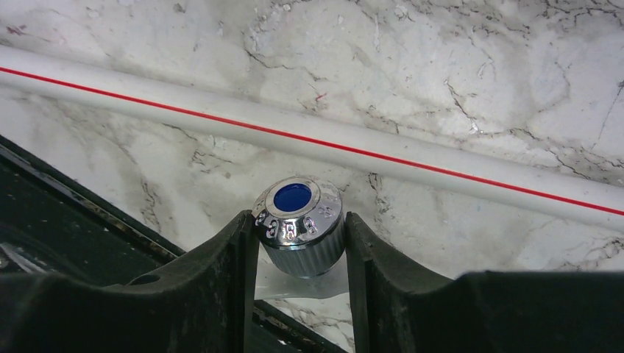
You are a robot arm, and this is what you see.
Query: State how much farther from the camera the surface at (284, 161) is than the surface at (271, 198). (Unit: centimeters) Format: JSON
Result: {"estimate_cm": 8.4}
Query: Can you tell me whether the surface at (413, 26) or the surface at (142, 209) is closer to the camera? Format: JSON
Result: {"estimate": "surface at (413, 26)"}
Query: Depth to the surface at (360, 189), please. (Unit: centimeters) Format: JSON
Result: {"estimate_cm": 21.2}
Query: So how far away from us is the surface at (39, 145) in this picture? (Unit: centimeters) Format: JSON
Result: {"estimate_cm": 23.0}
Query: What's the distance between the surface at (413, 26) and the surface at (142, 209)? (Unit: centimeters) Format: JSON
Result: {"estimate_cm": 22.1}
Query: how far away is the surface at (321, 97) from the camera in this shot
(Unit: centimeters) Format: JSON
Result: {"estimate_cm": 20.0}
